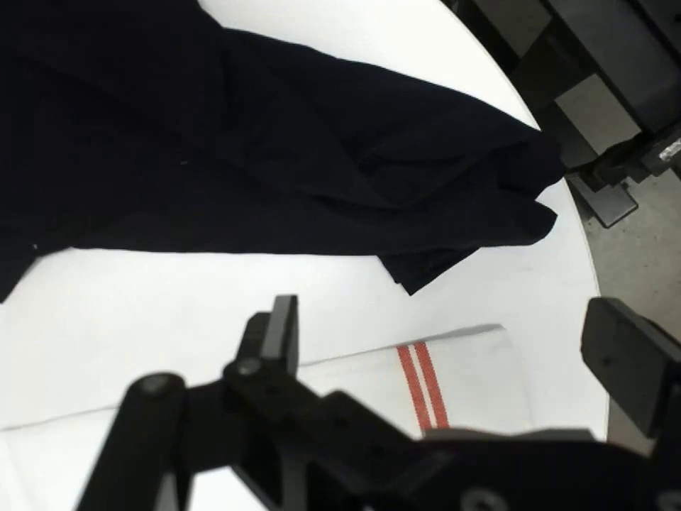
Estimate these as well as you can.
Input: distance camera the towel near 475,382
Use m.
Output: ~0.437m.
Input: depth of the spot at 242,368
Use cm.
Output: ~11.7cm.
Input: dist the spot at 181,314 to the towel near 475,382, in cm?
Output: ~27.0cm.
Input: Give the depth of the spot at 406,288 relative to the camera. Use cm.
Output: ~43.0cm.
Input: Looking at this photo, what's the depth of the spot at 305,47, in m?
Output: ~0.429m.
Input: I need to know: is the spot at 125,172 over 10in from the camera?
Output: Yes.
